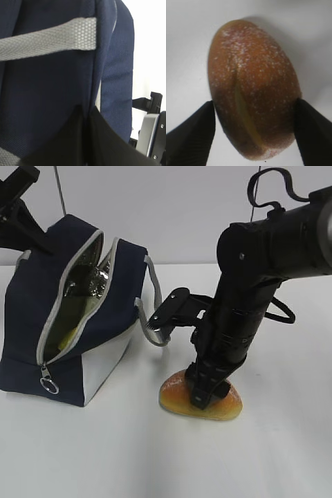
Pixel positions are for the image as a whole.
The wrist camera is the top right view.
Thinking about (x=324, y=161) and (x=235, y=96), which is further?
(x=235, y=96)

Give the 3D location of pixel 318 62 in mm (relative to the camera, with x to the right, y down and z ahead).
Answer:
(66, -19, 159)

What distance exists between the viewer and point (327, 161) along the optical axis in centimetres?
7.0

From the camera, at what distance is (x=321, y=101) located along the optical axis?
16.8 centimetres

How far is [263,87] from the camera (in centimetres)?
10.4

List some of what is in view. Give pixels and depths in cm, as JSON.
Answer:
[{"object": "bread", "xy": [253, 86], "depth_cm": 10.3}]

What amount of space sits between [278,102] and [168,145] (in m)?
0.06

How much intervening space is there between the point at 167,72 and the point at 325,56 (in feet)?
0.51

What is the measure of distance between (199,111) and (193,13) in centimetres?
10.1

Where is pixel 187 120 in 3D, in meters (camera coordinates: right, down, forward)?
(-0.032, 0.020, 0.092)

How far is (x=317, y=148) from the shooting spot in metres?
0.08

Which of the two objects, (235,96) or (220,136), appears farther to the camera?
(220,136)

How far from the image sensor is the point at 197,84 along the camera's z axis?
0.572ft

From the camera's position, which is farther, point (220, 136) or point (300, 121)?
point (220, 136)

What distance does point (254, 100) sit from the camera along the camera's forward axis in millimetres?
104

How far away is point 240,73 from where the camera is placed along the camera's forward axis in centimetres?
10.6

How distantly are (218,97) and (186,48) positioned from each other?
79 mm

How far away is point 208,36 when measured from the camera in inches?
6.34
